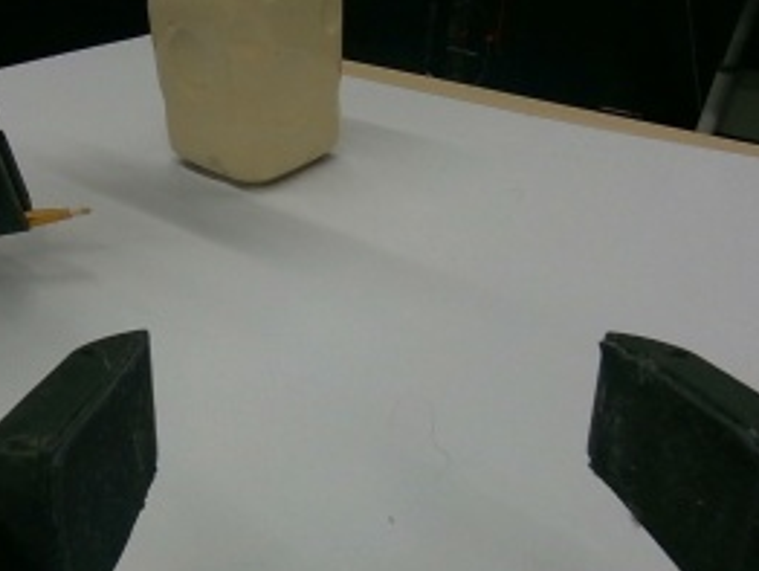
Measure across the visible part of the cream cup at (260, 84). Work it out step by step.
Real size ≈ 9.5 cm
Opposite edges: (160, 84), (340, 84)
Size in the image = 340 − 160 = 180 px
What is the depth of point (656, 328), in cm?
23.9
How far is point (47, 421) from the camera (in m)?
0.071
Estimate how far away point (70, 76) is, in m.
0.514
